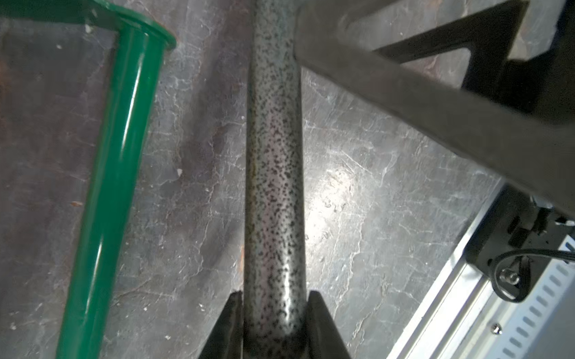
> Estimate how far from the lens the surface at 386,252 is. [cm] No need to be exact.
19
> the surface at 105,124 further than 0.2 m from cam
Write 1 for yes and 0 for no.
0
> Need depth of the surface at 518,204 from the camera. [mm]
200
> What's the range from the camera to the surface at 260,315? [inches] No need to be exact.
3
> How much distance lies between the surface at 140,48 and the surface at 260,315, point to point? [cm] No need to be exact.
13
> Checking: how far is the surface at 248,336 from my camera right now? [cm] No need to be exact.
7
